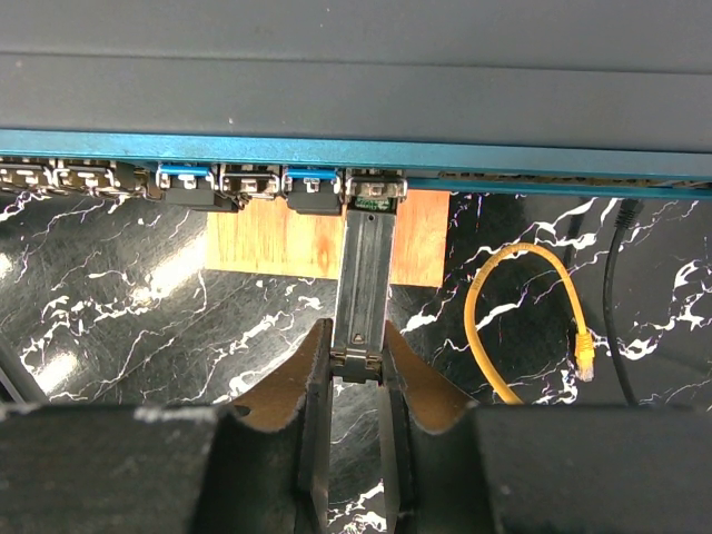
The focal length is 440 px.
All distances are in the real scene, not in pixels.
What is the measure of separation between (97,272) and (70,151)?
40.4 centimetres

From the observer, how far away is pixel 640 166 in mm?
89

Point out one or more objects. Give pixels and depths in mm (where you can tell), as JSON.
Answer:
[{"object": "yellow cable", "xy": [472, 316]}, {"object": "plug", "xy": [365, 273], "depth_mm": 114}, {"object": "black cable", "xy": [609, 300]}]

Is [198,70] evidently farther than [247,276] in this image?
No

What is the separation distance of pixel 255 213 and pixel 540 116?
0.344m

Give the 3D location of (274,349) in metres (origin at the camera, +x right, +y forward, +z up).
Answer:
(-0.083, 0.420, -0.075)

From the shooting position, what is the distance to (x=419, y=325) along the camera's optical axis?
40.4cm

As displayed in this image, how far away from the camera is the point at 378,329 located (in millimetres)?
115

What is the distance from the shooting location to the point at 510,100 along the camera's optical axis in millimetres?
89

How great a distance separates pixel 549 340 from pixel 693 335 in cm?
12.3

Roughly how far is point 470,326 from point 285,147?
0.558 feet

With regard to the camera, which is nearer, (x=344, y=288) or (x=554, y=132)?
(x=554, y=132)

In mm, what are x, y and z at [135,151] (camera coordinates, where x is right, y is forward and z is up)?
(-48, 92, 25)

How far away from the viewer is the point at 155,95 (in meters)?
0.091

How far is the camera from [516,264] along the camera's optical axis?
39.2 cm

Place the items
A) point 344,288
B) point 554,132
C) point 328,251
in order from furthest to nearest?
point 328,251
point 344,288
point 554,132

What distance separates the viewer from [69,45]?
91 mm

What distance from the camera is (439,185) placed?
0.414 ft
